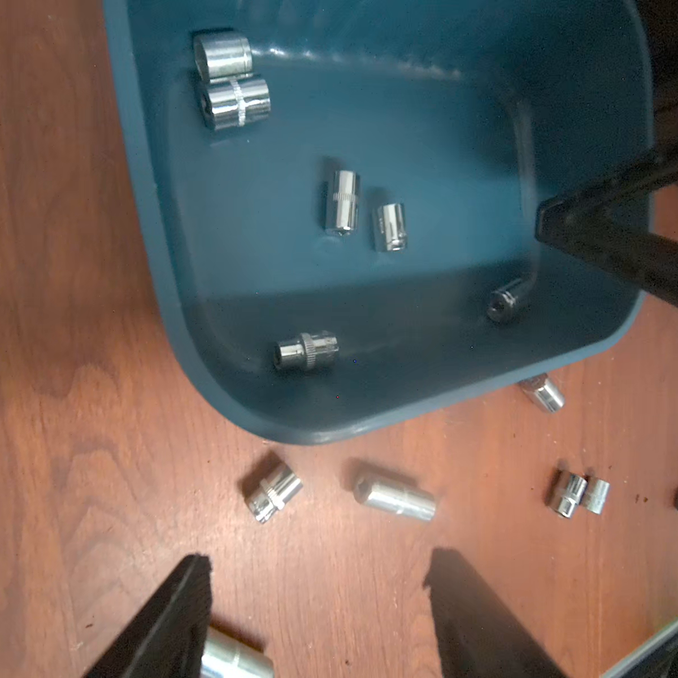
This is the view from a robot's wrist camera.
Prompt: Lateral shift needed to align the end effector with the long socket at (394, 499)? [metres] Format: JSON Positive means right.
Response: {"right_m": 0.037}

Prompt: From the camera, how far is the long socket at (394, 499)? [metres] Format: JSON
Response: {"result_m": 0.205}

